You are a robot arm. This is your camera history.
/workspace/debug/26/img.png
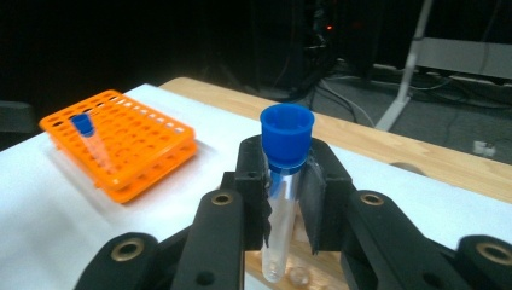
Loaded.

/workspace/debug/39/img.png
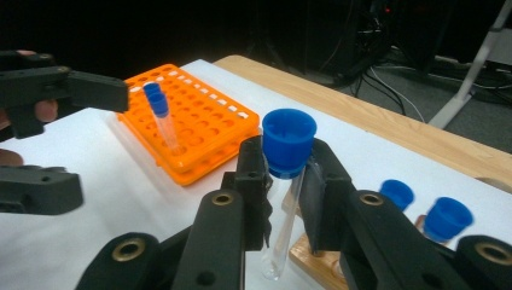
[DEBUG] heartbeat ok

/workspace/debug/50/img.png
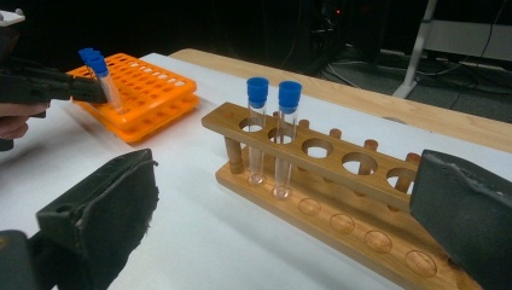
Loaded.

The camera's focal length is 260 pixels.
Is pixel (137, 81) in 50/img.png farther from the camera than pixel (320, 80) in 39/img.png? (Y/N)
N
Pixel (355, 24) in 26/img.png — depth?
about 166 cm
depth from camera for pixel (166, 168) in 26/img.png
about 33 cm
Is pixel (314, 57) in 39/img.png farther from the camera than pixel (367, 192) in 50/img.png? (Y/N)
Y
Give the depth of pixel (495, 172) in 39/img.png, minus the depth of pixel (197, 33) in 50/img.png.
-124 cm
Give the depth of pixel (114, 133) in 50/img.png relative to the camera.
about 35 cm
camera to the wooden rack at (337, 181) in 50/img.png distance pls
about 17 cm
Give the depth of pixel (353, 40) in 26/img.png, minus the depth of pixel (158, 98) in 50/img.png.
138 cm
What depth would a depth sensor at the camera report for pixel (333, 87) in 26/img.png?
about 187 cm
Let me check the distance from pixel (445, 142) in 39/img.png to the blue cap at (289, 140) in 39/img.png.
about 39 cm
